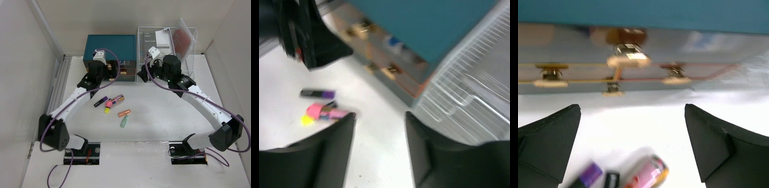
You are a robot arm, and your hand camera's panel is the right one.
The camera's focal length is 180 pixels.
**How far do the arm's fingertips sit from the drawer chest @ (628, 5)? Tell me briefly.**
Looks like 8.4 cm.

